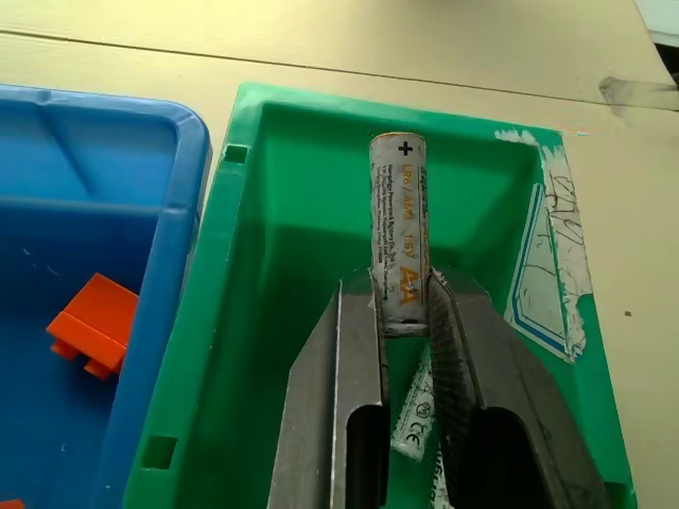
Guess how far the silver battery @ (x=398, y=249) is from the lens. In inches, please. 3.7 in
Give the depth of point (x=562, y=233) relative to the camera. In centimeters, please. 14.1 cm
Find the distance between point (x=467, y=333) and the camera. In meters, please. 0.067 m
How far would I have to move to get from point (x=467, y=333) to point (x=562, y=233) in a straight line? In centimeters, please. 9.5 cm
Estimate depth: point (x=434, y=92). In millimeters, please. 274 mm
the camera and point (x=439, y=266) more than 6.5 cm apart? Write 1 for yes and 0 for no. 1
